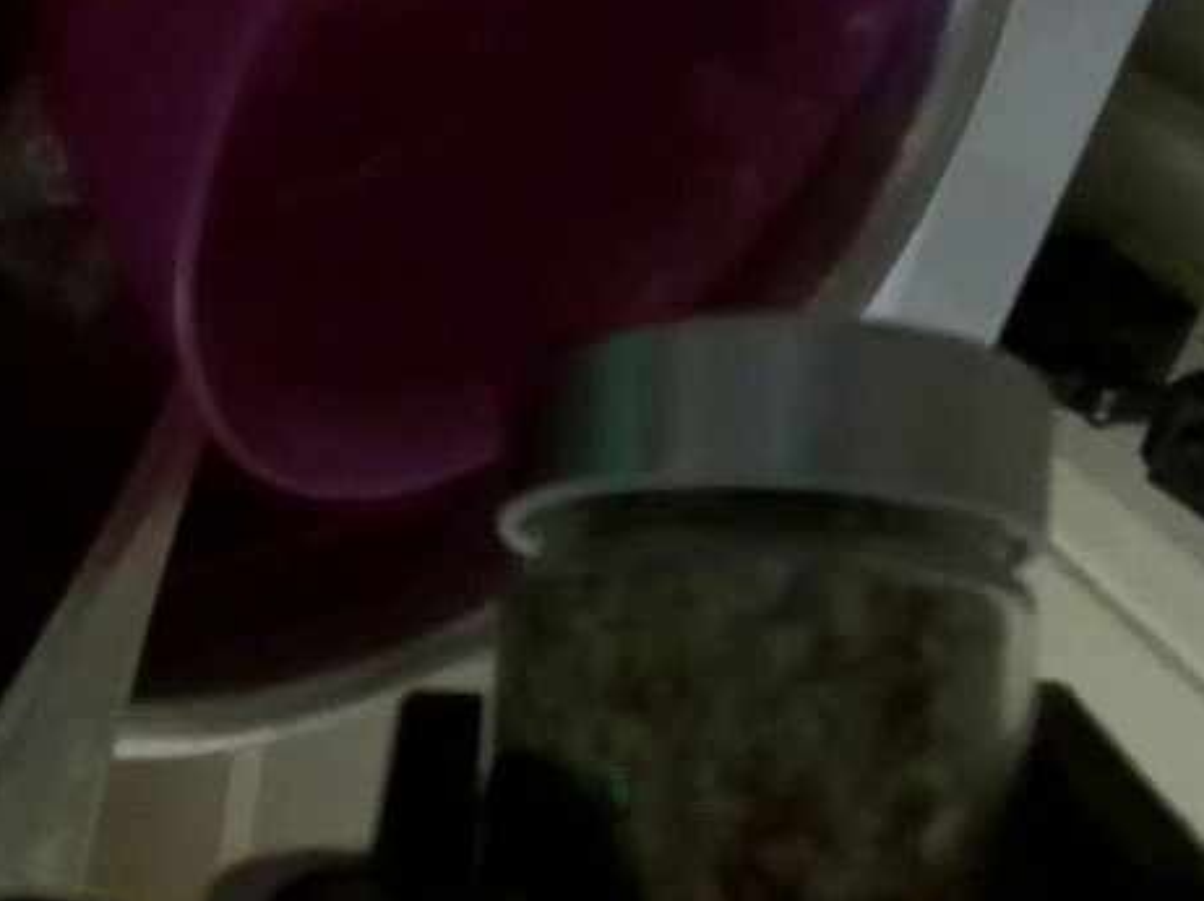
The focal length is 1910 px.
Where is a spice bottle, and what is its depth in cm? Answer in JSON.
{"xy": [770, 524], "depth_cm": 14.5}
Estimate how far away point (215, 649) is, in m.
0.26
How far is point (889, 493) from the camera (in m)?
0.14
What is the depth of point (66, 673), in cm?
21.1
